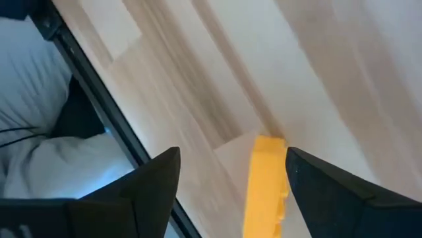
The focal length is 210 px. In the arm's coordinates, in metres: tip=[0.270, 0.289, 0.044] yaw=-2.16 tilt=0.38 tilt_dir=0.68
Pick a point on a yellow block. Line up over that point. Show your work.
Yellow block: pixel (265, 185)
Where the gripper would land: (252, 132)
Offset right in the image ~ 0.014 m
Offset up in the image ~ -0.019 m
Image right, in the arm's axes = (cos(yaw), sin(yaw)) = (cos(-2.16), sin(-2.16)) = (-0.556, -0.831)
Image up, in the arm's axes = (-sin(yaw), cos(yaw)) = (0.831, -0.556)
Move = offset right * image right + offset up * image up = 0.014 * (-0.556, -0.831) + (-0.019) * (0.831, -0.556) = (-0.024, -0.001) m
New position = tip + move = (0.270, 0.289) + (-0.024, -0.001) = (0.246, 0.288) m
Distance to move = sqrt((-0.024)**2 + (-0.001)**2) = 0.024 m
Lined up before moving (within 0.02 m)? 0.024 >= 0.02, so no
